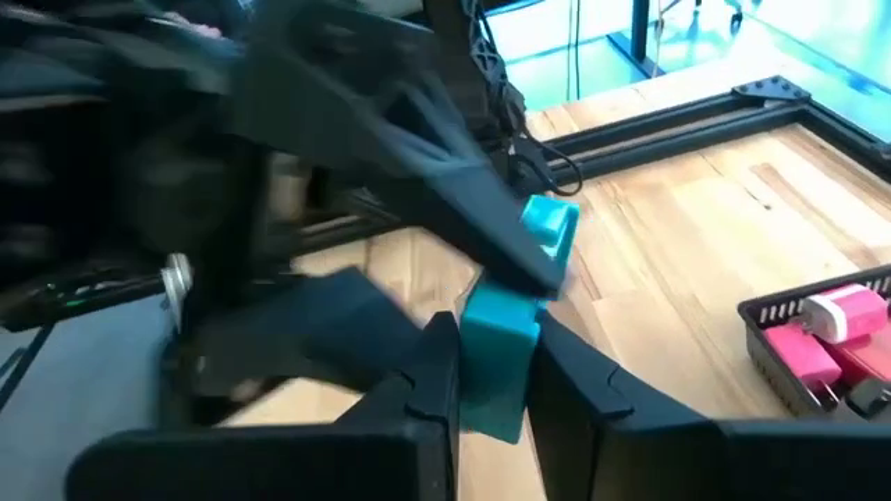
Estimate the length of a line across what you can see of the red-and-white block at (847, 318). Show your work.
Real span ≈ 3.5 cm
Edges: (838, 288), (853, 338)
Span in pixels = √((853 - 838)² + (338 - 288)²) = 52 px
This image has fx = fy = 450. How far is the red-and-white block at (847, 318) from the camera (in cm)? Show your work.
Distance from the camera = focal length · real span / span in pixels = 450 · 3.5 / 52 = 30.3 cm
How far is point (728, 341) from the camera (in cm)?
36.5
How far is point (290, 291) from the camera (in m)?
0.139
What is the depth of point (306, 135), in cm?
9.4
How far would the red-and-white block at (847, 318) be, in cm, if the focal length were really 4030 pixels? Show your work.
Distance from the camera = focal length · real span / span in pixels = 4030 · 3.5 / 52 = 271.2 cm
